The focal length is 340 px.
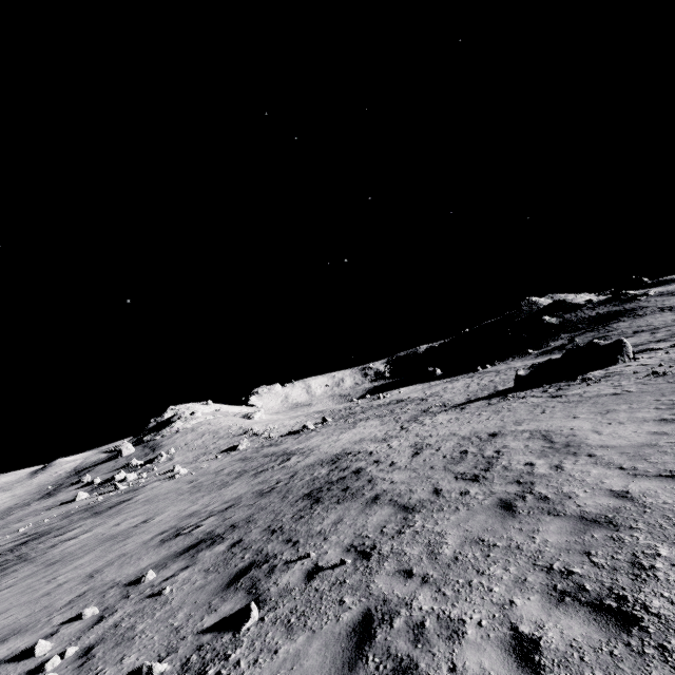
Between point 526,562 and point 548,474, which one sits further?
point 548,474

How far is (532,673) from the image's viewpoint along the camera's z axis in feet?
10.4

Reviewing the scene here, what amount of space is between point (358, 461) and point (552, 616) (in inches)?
540

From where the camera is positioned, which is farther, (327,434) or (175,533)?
(327,434)

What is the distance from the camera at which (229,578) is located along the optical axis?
7.33 metres

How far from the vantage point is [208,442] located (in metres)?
68.1

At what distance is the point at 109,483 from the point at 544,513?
6428 cm

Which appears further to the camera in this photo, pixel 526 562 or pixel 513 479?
pixel 513 479

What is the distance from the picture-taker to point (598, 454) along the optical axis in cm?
841

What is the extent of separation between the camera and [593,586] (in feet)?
13.2

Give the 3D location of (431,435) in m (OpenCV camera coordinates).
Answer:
(5.21, 5.38, 18.62)

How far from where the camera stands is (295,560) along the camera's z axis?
23.9 feet

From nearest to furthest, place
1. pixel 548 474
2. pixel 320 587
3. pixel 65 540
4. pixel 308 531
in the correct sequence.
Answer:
pixel 320 587
pixel 548 474
pixel 308 531
pixel 65 540

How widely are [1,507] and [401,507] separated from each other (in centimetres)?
9044

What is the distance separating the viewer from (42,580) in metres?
11.5

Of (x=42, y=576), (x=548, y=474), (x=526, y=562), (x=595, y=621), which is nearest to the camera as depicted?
(x=595, y=621)

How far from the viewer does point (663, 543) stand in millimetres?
4418

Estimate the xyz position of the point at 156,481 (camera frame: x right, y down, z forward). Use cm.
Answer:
(-2104, 1674, 3925)

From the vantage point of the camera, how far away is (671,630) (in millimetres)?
3184

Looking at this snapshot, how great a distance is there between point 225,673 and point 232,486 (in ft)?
56.6

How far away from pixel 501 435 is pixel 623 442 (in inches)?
206

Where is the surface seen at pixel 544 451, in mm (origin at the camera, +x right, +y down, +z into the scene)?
(6064, 3348, 9875)

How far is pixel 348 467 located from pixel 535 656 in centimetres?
1319
